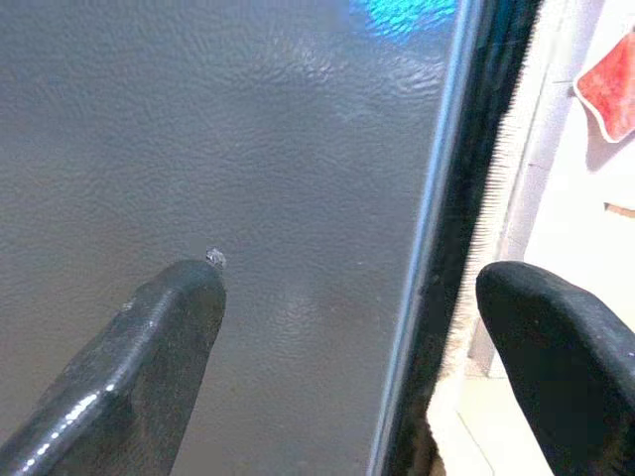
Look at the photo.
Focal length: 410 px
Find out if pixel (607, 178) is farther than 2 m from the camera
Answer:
No.
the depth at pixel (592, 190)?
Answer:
0.941 m.
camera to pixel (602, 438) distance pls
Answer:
0.062 m.
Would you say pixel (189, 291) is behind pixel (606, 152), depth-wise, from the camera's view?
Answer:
No.
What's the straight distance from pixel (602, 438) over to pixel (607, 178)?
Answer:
1.093 m.
